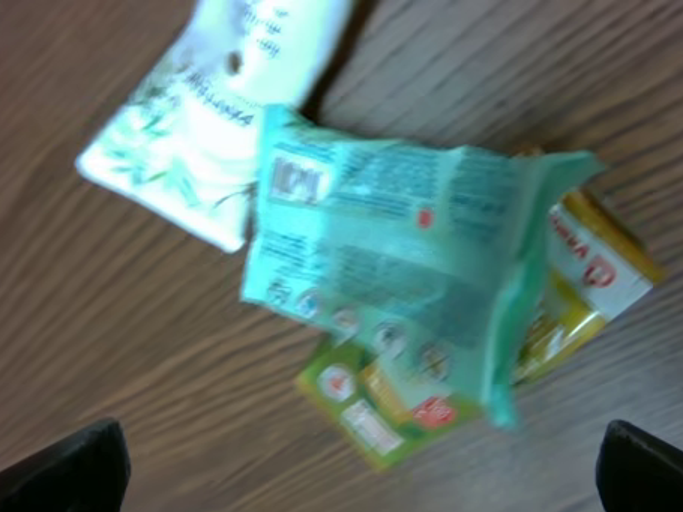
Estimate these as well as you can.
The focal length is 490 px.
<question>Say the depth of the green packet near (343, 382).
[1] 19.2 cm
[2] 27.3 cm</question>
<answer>[1] 19.2 cm</answer>
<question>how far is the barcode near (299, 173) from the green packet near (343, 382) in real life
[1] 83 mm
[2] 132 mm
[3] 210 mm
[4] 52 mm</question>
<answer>[1] 83 mm</answer>
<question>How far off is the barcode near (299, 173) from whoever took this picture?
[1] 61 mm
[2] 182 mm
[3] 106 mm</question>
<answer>[2] 182 mm</answer>
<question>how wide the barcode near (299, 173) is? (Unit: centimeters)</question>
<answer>1.6 cm</answer>
